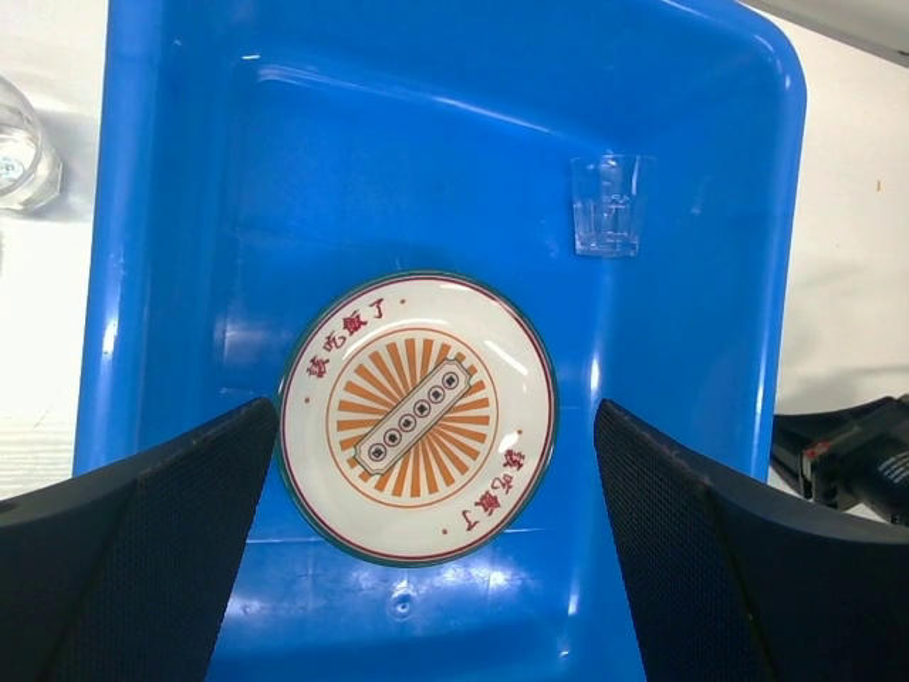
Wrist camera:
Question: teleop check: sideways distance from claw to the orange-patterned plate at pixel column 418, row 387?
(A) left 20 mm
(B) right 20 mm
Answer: (A) left 20 mm

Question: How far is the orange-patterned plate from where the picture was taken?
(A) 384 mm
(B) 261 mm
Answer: (A) 384 mm

